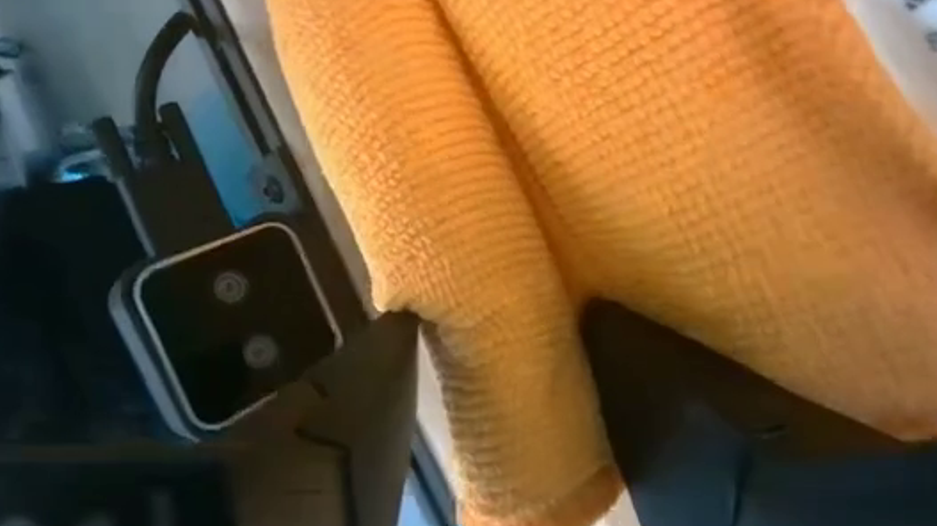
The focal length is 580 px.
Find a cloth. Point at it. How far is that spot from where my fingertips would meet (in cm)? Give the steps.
Where the fingertips would meet: pixel (503, 319), depth ~ 10.9 cm
Cloth: pixel (612, 123), depth ~ 7.6 cm
Forward = object depth - fingertip depth = 7.6 - 10.9 = -3.3 cm
Right of the fingertips ~ 1.1 cm
Down from the fingertips ~ -3.1 cm
Straight-line distance = sqrt(forward**2 + right**2 + down**2) = sqrt((-3.3)**2 + 1.1**2 + (-3.1)**2) = 4.7 cm
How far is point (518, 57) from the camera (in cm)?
8.3
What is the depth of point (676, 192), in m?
0.073
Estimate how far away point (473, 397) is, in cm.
9.0
